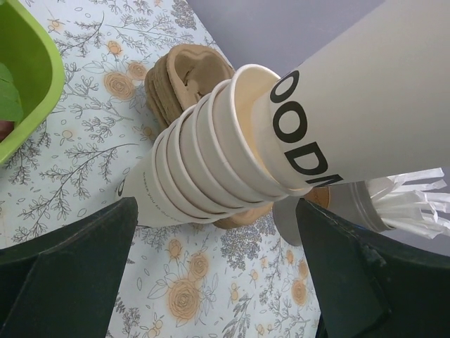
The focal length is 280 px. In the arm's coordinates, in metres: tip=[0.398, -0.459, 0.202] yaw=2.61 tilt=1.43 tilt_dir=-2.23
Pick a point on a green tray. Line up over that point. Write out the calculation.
Green tray: at (29, 52)
Spot straight below the gripper: (99, 256)
Error right in the image: about -0.111 m
Error up in the image: about 0.134 m
Image right, in the arm's axes = (cos(yaw), sin(yaw)) = (cos(2.61), sin(2.61)) = (-0.862, 0.507)
Image up, in the arm's axes = (-sin(yaw), cos(yaw)) = (-0.507, -0.862)
Move = error right * image right + error up * image up = -0.111 * (-0.862, 0.507) + 0.134 * (-0.507, -0.862) = (0.028, -0.172) m
Target = tip + move = (0.398, -0.459) + (0.028, -0.172) = (0.426, -0.631) m
Distance to move = sqrt(0.028^2 + (-0.172)^2) = 0.174 m
Lined up already (within 0.02 m)? 0.174 >= 0.02, so no
